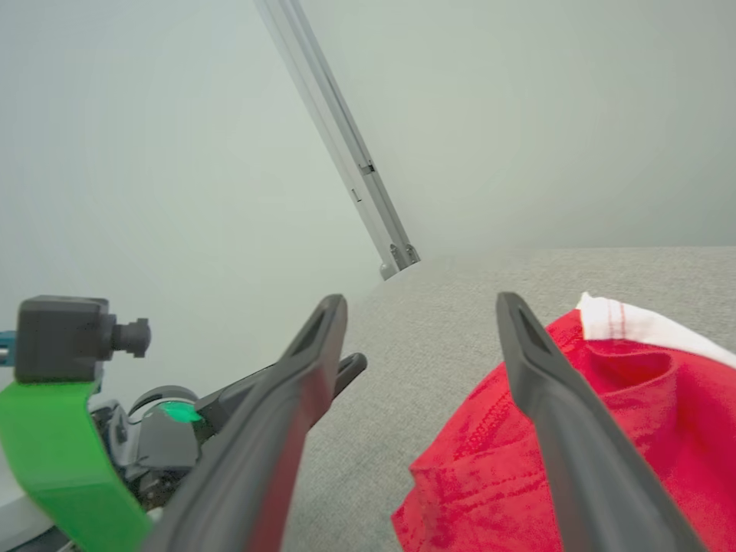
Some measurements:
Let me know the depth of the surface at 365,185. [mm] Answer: 1075 millimetres
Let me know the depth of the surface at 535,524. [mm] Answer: 133 millimetres
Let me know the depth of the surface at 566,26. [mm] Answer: 528 millimetres
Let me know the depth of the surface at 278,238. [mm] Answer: 890 millimetres
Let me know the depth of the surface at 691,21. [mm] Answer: 416 millimetres
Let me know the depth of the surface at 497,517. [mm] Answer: 140 millimetres
